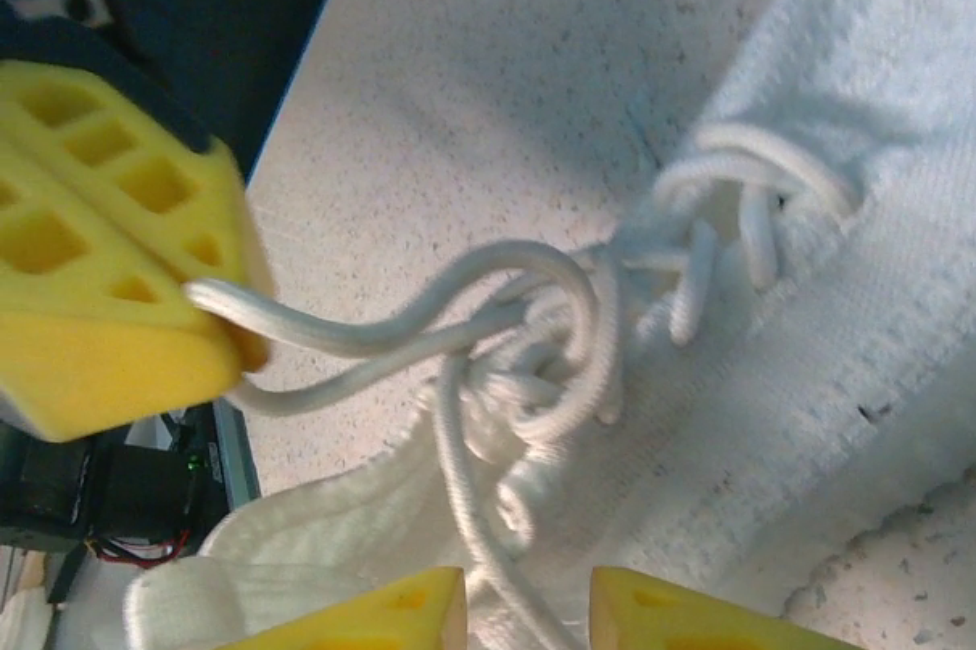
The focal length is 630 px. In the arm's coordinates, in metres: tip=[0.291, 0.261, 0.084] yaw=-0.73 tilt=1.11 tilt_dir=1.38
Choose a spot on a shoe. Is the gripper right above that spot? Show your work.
Shoe: pixel (693, 411)
Where the gripper would land: (767, 611)
Gap right in the image ≈ 0.011 m, ignoring height (the point only appears left of the landing spot because of the viewpoint)
Gap up in the image ≈ 0.034 m
Image right, in the arm's axes = (cos(yaw), sin(yaw)) = (cos(-0.73), sin(-0.73)) = (0.745, -0.667)
Image up, in the arm's axes = (-sin(yaw), cos(yaw)) = (0.667, 0.745)
Move = gap right * image right + gap up * image up = 0.011 * (0.745, -0.667) + 0.034 * (0.667, 0.745) = (0.031, 0.018) m
Target = tip + move = (0.291, 0.261) + (0.031, 0.018) = (0.322, 0.279) m
Length of the move = sqrt(0.031^2 + 0.018^2) = 0.036 m
Lined up (within 0.02 m)? 0.036 >= 0.02, so no
